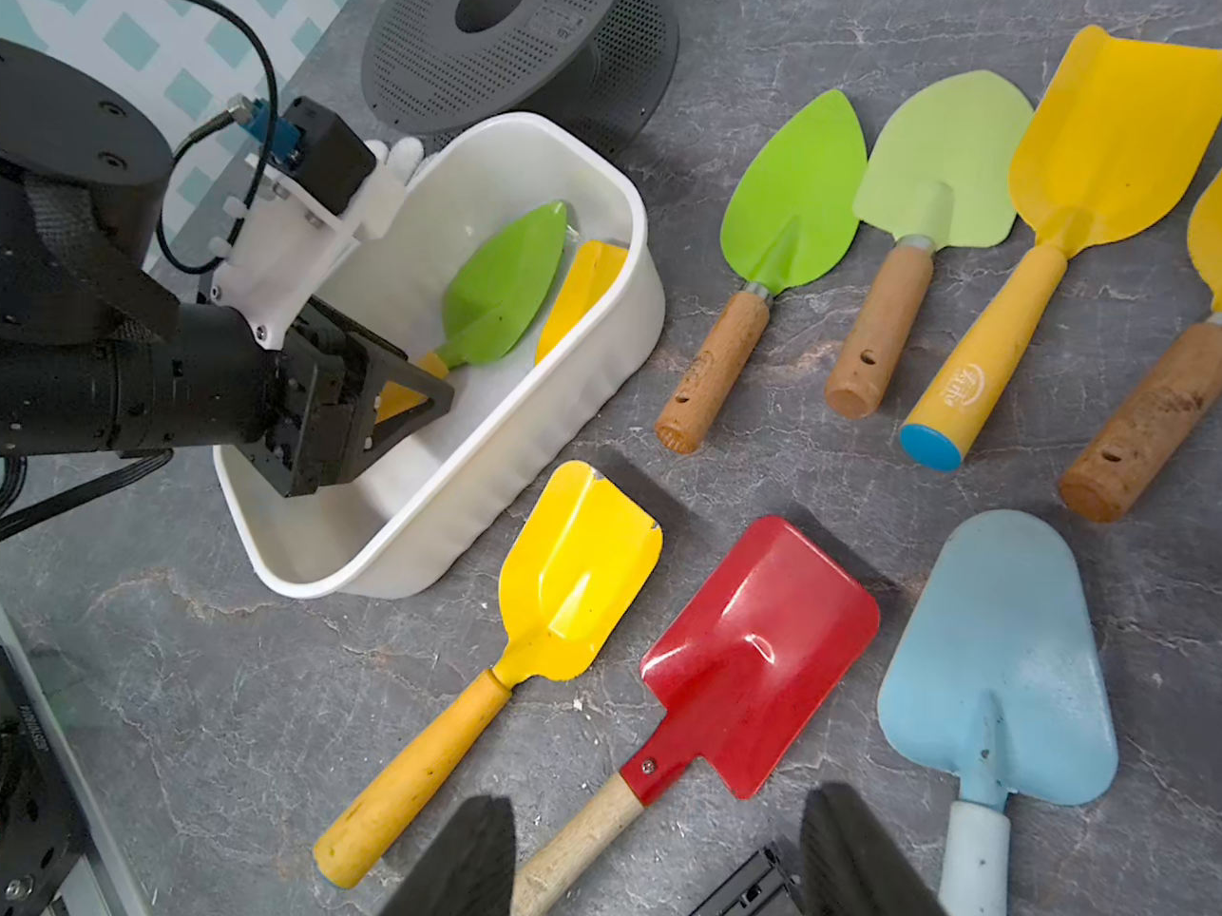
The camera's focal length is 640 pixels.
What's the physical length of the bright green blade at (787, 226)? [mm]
99
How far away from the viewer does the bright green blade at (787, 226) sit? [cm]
33.2
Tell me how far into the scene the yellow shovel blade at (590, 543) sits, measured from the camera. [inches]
11.9
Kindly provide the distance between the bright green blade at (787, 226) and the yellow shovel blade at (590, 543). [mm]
182
